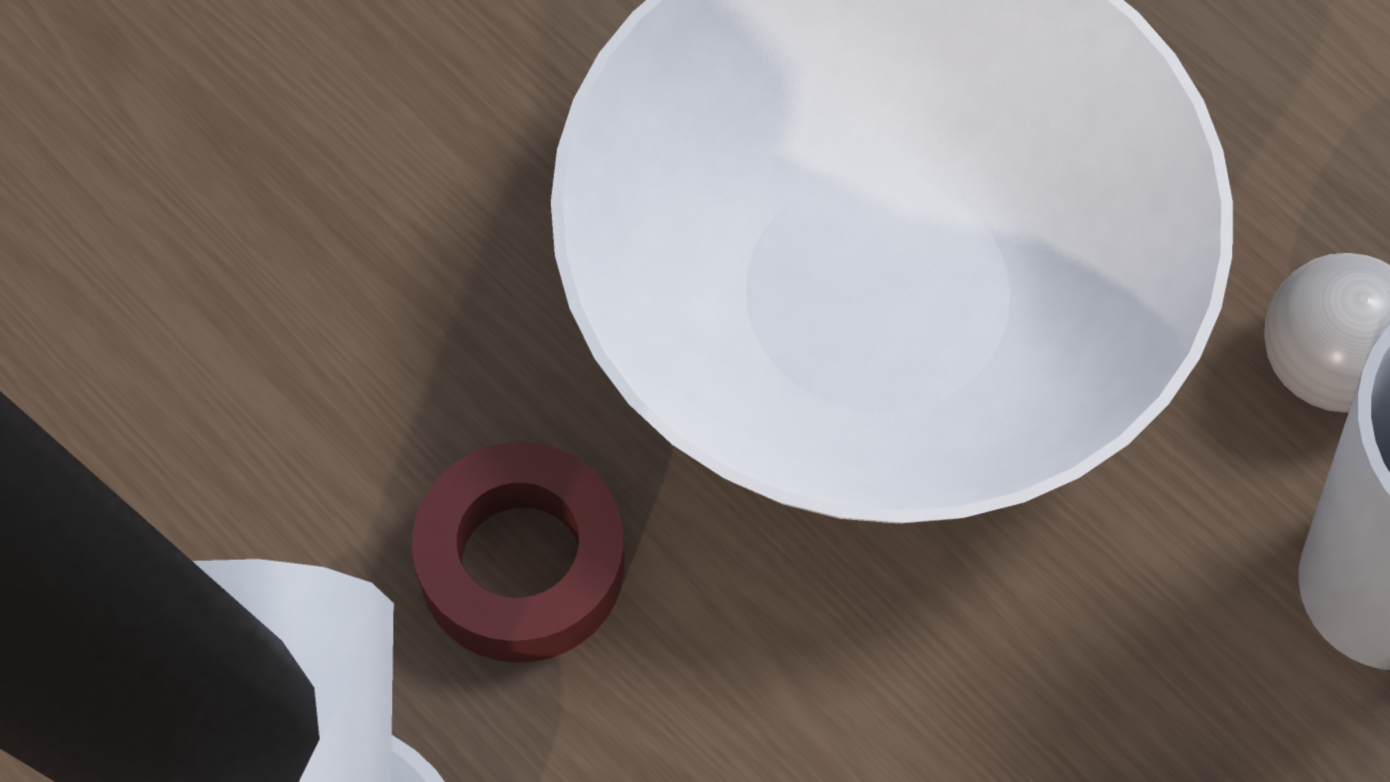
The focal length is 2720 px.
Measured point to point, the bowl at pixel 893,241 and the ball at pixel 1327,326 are 12.3cm apart.
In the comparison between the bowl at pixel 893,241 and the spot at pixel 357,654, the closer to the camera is the spot at pixel 357,654.
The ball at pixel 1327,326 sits 71.1cm from the camera.
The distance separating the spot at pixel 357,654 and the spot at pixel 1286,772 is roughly 27.2cm.
